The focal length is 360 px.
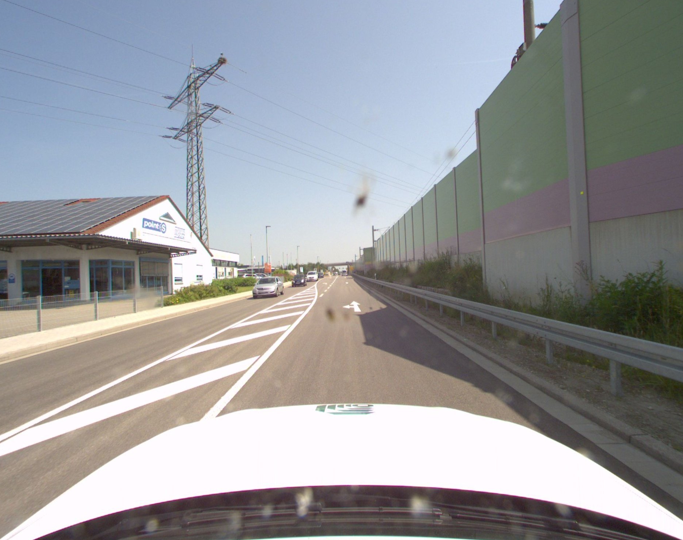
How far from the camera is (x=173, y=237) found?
32343 millimetres

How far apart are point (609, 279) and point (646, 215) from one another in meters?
1.25

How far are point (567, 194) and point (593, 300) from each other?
258 centimetres

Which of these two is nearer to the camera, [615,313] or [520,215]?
[615,313]

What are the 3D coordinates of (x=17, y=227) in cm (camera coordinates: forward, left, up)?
(2289, 2102, 270)

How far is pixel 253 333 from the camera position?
9223 mm

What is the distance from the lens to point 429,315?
11.7 meters

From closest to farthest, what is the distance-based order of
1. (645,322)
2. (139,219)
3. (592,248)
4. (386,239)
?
1. (645,322)
2. (592,248)
3. (139,219)
4. (386,239)

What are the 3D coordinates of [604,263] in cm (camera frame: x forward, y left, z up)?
(676, -498, 12)

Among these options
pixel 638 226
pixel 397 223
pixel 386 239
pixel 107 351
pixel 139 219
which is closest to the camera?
pixel 638 226

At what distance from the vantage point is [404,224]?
33727 millimetres

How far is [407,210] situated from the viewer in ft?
105

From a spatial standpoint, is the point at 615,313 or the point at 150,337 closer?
the point at 615,313

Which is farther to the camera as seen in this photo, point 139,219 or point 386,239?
point 386,239

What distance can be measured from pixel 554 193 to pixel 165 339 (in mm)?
9900

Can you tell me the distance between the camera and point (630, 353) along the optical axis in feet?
12.5

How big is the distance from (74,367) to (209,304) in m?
14.1

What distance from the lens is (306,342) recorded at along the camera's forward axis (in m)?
7.81

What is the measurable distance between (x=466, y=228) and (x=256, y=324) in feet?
38.0

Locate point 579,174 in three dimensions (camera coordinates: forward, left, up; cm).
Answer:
(707, -472, 187)

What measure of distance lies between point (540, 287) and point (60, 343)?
40.6 ft

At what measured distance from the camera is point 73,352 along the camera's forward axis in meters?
8.17

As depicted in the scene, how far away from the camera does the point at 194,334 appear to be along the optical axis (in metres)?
9.53
